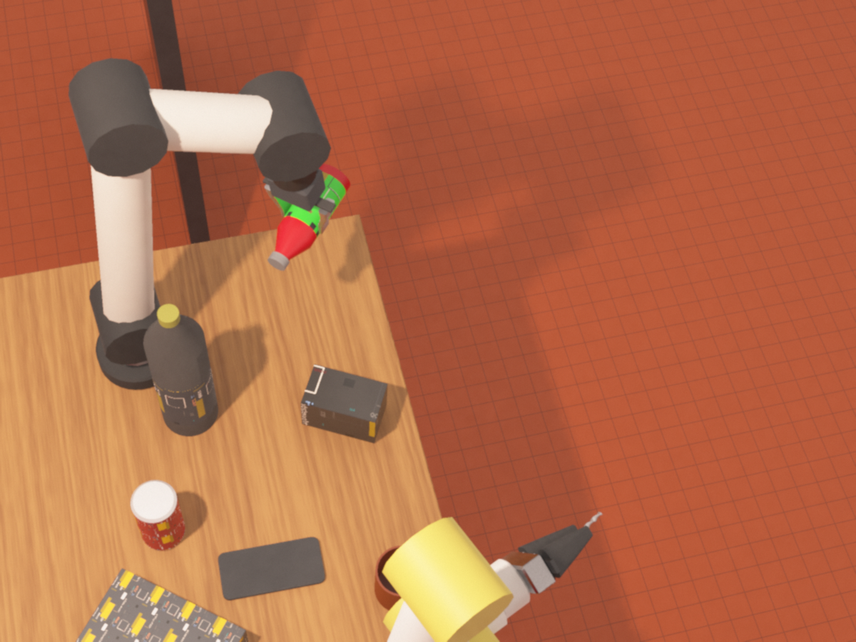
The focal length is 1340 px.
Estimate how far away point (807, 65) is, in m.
3.730
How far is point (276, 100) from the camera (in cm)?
175.7
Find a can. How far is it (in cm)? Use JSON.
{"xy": [158, 515], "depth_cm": 191.5}
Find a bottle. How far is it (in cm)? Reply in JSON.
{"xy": [305, 222], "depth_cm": 198.6}
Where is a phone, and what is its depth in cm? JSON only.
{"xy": [271, 568], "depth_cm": 200.2}
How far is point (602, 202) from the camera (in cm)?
345.9
